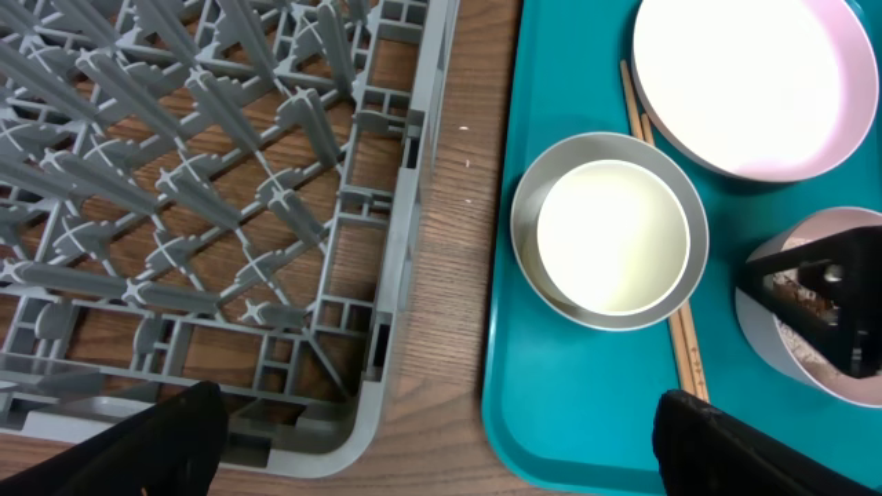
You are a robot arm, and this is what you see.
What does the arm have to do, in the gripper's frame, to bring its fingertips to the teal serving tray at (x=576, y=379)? right: 88 mm, then down: 133 mm, then forward: 155 mm
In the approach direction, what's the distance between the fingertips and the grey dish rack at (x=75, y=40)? 247 mm
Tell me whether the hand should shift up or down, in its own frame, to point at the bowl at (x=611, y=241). down
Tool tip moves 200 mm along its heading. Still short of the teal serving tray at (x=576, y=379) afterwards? no
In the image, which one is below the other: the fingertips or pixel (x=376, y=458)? pixel (x=376, y=458)
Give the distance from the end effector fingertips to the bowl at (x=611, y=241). 155 mm
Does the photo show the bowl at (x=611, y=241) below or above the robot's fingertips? above
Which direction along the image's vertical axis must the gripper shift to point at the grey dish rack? up
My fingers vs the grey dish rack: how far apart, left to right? left: 239 mm
